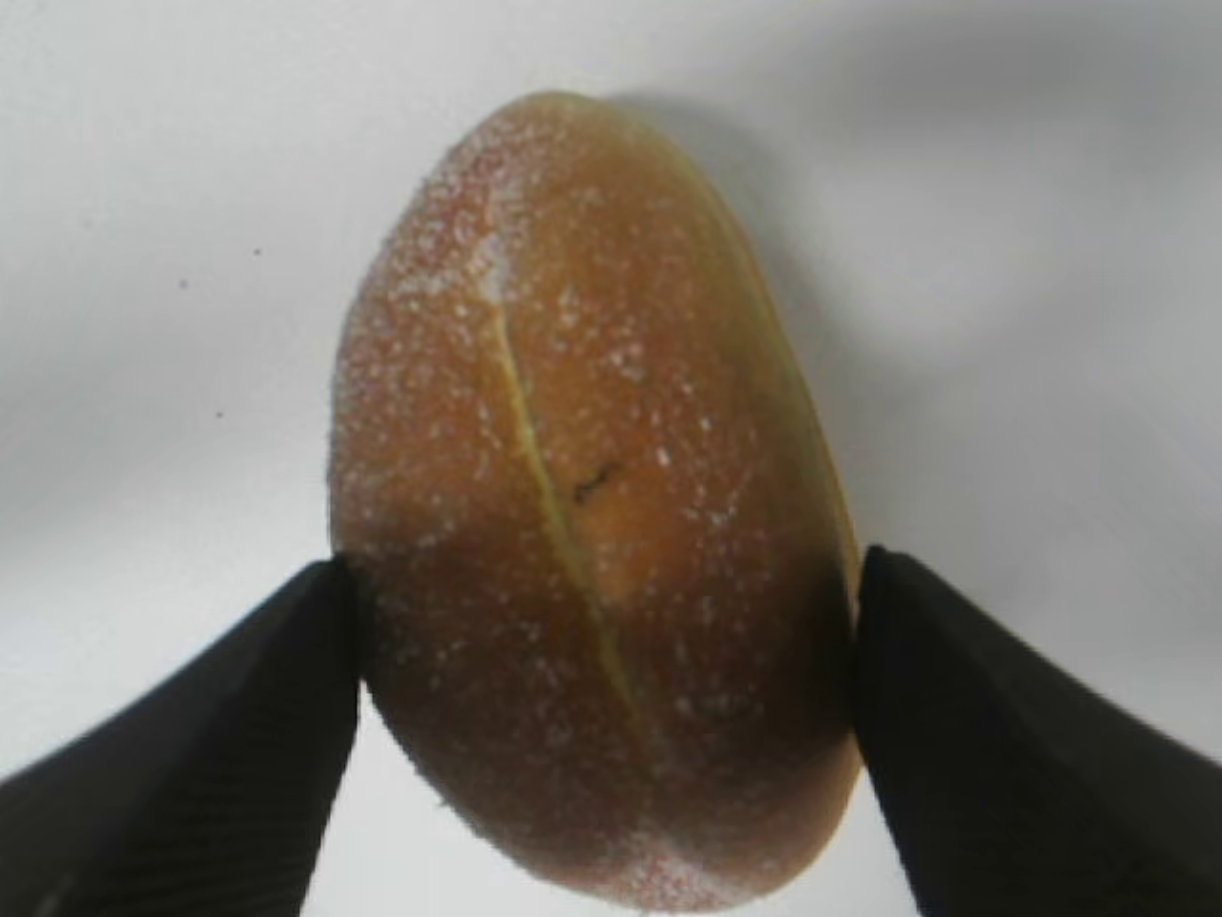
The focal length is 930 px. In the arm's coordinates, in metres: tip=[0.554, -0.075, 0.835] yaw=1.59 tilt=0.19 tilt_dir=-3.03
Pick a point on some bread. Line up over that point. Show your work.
Bread: at (573, 495)
Where the gripper would land: (607, 620)
Error right in the image ~ -0.004 m
Error up in the image ~ 0.021 m
Image right, in the arm's axes = (cos(yaw), sin(yaw)) = (cos(1.59), sin(1.59)) = (-0.019, 1.000)
Image up, in the arm's axes = (-sin(yaw), cos(yaw)) = (-1.000, -0.019)
Move = error right * image right + error up * image up = -0.004 * (-0.019, 1.000) + 0.021 * (-1.000, -0.019) = (-0.021, -0.004) m
New position = tip + move = (0.554, -0.075) + (-0.021, -0.004) = (0.533, -0.079) m
Length of the move = sqrt((-0.021)**2 + (-0.004)**2) = 0.021 m
Lined up already (within 0.02 m)? 0.021 >= 0.02, so no
